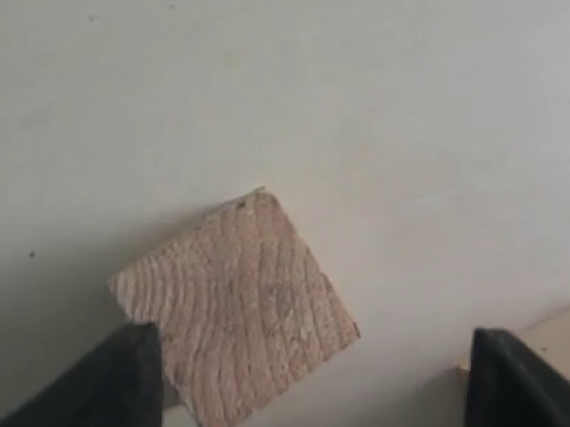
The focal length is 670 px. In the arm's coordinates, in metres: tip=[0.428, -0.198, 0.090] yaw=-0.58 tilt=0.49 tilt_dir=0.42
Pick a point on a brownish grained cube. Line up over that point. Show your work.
Brownish grained cube: at (243, 305)
Spot straight below the gripper: (260, 330)
Gap right in the picture ≈ -0.004 m
Gap up in the picture ≈ 0.007 m
Picture right, in the arm's axes = (cos(yaw), sin(yaw)) = (cos(-0.58), sin(-0.58)) = (0.836, -0.548)
Picture up, in the arm's axes = (-sin(yaw), cos(yaw)) = (0.548, 0.836)
Move = gap right × picture right + gap up × picture up = -0.004 × (0.836, -0.548) + 0.007 × (0.548, 0.836) = (0.000, 0.008) m
Target = tip + move = (0.428, -0.198) + (0.000, 0.008) = (0.428, -0.190) m
Distance to move = √(0.000² + 0.008²) = 0.008 m
Already lined up (within 0.02 m)? 0.008 < 0.02, so yes
